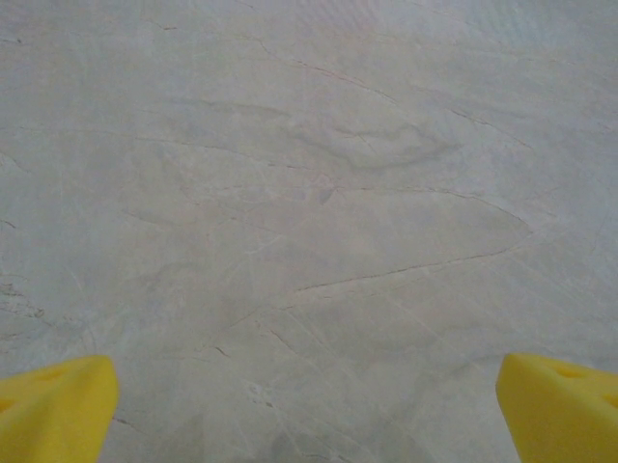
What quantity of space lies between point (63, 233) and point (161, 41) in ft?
0.513

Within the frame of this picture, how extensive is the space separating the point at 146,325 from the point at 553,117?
0.835 feet

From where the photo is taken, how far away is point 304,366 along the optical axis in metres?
0.147

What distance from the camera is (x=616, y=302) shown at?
166mm

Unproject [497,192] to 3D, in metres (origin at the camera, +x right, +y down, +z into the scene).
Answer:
(0.101, -0.021, 0.196)

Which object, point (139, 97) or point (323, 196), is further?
point (139, 97)

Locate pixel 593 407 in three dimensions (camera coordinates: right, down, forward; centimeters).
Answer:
(5.0, 3.0, 6.5)

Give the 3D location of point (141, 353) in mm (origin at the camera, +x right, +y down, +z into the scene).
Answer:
(-64, 47, 148)

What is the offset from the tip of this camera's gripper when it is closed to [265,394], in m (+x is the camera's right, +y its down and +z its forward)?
(-0.015, 0.025, 0.049)

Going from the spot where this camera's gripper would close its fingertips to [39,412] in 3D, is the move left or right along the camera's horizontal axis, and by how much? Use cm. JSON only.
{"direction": "left", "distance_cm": 4.9}

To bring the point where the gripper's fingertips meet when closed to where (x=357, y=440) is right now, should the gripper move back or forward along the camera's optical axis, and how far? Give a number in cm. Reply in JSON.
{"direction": "forward", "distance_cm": 4.1}

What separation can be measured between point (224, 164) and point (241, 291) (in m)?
0.074

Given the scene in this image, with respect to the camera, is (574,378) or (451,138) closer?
(574,378)

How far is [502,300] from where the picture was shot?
0.164 metres

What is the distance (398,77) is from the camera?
24.5cm

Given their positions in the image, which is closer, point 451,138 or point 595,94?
point 451,138

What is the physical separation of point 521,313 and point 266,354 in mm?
110

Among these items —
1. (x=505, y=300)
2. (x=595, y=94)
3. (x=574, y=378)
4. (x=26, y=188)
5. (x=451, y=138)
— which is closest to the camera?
(x=574, y=378)

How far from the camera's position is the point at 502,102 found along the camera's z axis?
0.235 meters

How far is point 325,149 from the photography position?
208 mm

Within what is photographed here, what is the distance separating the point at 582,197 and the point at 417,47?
0.477 feet

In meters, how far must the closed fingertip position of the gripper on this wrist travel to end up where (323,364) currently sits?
0.058

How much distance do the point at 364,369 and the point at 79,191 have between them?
6.31 inches

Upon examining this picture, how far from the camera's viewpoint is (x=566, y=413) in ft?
0.233

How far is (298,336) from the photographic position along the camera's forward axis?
15.3 centimetres

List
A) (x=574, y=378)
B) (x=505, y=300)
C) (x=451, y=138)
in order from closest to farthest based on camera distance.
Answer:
(x=574, y=378)
(x=505, y=300)
(x=451, y=138)

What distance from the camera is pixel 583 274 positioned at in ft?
0.566
